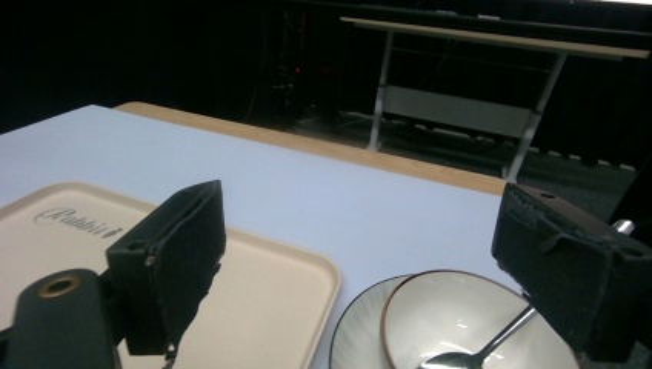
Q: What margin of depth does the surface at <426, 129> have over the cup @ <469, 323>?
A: About 79.9 in.
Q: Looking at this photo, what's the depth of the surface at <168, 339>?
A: About 2.6 in.
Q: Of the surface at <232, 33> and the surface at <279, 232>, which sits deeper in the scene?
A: The surface at <232, 33>.
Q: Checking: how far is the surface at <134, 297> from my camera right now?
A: About 2.5 in.
